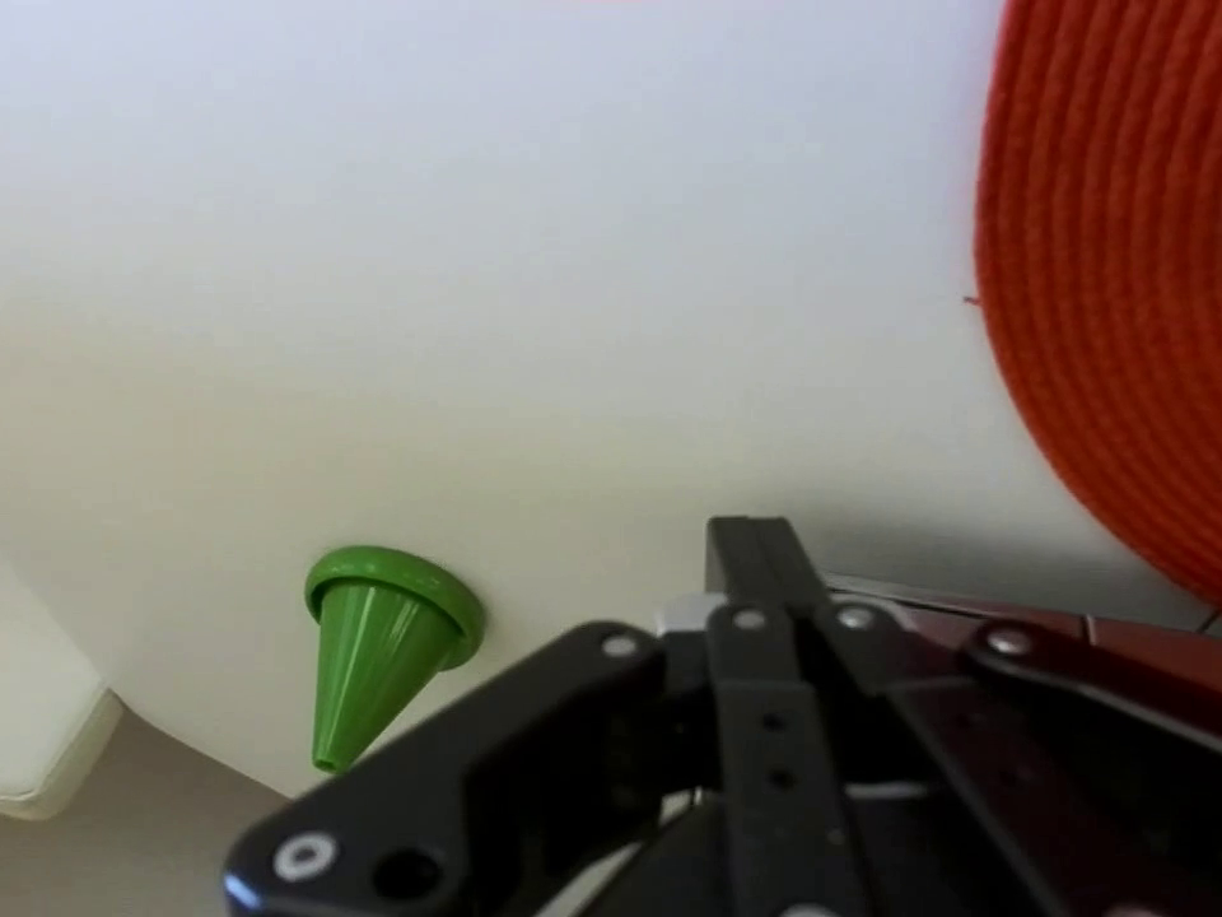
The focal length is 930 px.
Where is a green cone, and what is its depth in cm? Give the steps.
Pixel: (396, 609)
Opposite edges: (319, 660), (473, 653)
Size in the image = √((473 - 319)² + (660 - 653)²) = 154 px
Physical size ≈ 5.8 cm
Distance = focal length · physical size / size in the image = 930 · 5.8 / 154 = 35.0 cm
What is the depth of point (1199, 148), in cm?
16.7
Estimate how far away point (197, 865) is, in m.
0.68
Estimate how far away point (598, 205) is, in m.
0.21
